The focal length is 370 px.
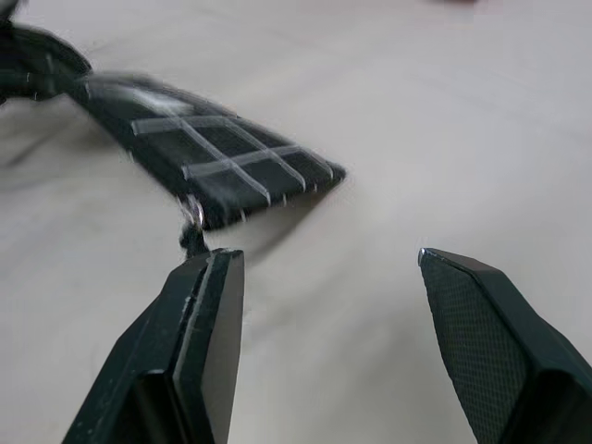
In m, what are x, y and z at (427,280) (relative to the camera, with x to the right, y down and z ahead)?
(0.038, 0.016, 0.101)

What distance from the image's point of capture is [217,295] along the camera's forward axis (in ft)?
0.228

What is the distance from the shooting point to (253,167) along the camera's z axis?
0.188 meters

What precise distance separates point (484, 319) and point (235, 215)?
0.106 meters

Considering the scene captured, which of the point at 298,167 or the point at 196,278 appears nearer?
the point at 196,278

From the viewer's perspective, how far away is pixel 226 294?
74mm

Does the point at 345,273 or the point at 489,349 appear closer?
the point at 489,349

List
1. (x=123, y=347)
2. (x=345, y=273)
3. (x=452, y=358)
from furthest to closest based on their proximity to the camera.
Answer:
(x=345, y=273) > (x=452, y=358) > (x=123, y=347)

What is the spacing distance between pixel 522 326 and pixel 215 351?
54 millimetres

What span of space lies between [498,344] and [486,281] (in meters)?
0.013

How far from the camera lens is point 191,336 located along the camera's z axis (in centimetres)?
6.1

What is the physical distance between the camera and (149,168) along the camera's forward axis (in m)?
0.170

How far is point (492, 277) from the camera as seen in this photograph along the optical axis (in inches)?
2.93

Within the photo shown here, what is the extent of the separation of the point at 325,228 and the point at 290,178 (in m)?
0.036

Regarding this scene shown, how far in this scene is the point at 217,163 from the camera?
0.180 meters

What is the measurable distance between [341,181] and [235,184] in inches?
3.13

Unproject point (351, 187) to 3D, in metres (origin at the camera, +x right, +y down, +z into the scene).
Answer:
(0.037, -0.021, 0.224)

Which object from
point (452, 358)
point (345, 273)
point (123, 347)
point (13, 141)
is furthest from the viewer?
point (13, 141)

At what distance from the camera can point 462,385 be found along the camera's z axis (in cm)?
7.8

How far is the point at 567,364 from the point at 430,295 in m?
0.042

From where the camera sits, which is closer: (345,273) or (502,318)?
(502,318)

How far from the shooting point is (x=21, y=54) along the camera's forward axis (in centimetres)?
23.9

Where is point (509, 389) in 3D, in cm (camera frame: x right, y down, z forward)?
(3.7, 2.9, 6.2)
